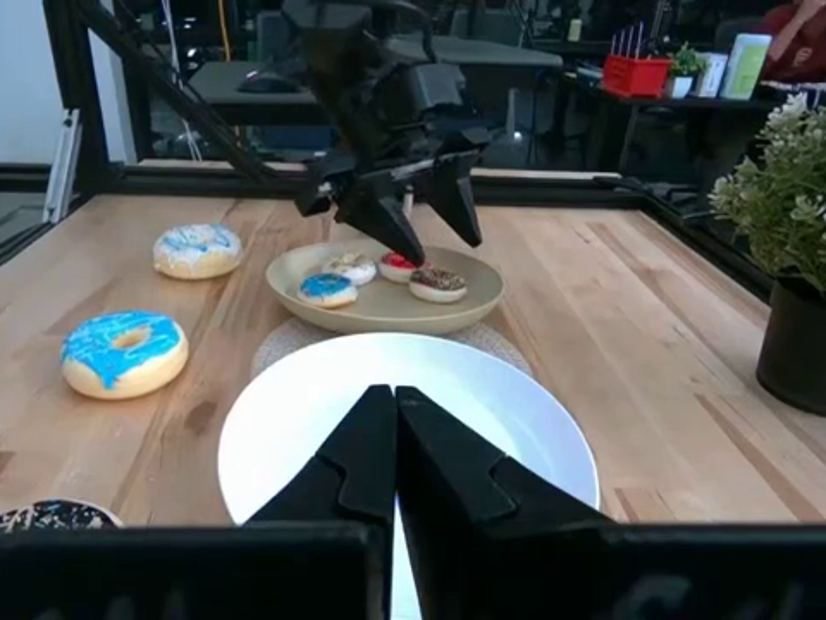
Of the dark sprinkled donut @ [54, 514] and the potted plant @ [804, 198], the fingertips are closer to the dark sprinkled donut.
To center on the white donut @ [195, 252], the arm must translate left.
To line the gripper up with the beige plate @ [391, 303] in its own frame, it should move 27 mm to the right and 103 mm down.
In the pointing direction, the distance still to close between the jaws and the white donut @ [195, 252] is 409 mm.
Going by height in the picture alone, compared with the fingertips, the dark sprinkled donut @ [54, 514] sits lower.
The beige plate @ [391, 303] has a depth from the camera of 472 mm.
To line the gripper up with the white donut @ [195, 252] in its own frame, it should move 150 mm to the left and 74 mm down.
